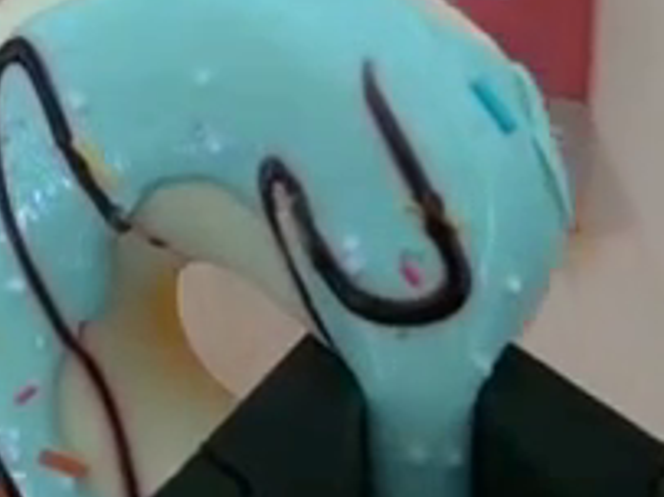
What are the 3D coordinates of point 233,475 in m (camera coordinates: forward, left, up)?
(0.072, 0.007, -0.015)

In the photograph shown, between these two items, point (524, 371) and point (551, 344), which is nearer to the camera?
point (524, 371)

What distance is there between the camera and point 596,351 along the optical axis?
9.75 inches

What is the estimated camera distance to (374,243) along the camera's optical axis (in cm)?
9.1

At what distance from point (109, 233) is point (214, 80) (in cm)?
2.1

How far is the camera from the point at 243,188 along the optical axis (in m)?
0.097

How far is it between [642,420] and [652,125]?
68mm

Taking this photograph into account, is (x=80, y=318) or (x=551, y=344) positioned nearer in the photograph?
(x=80, y=318)

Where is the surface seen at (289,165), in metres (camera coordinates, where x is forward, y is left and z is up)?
(0.094, 0.004, 0.007)

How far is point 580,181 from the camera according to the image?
0.250 metres

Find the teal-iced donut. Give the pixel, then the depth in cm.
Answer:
[207,210], 10.0 cm

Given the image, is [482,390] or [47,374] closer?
[482,390]

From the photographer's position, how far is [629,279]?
248 mm

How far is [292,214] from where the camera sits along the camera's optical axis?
0.309 feet

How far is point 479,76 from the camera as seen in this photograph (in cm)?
9.3

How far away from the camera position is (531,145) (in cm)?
9.4
